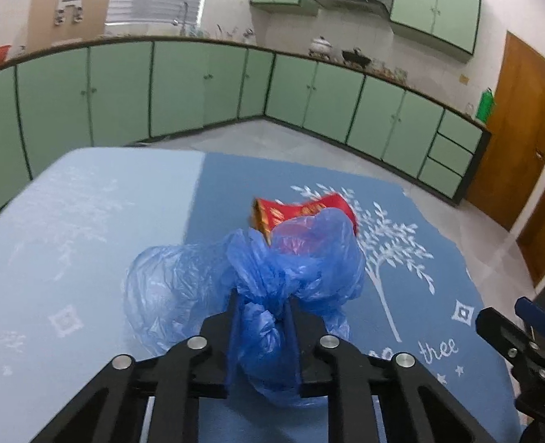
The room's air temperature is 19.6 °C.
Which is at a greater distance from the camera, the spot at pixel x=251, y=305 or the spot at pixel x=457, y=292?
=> the spot at pixel x=457, y=292
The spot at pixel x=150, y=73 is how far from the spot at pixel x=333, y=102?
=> 154 cm
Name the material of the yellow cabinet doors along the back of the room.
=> The cabinet doors are green; their material isn't clear.
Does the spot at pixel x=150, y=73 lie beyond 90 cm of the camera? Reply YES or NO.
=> YES
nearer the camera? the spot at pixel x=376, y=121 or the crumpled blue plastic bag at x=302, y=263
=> the crumpled blue plastic bag at x=302, y=263
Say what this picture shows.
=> A dark gripper reaches toward a crumpled, translucent blue plastic bag on a table, with a red item just behind it.
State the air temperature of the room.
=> 19.6 °C
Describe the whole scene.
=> A crumpled blue bag and a red item sit on a table with a pale covering and a blue strip decorated with white plant patterns. Black gripper fingers reach in from the bottom of the view. Behind the table, pale green cabinets with a dark countertop run around the room.
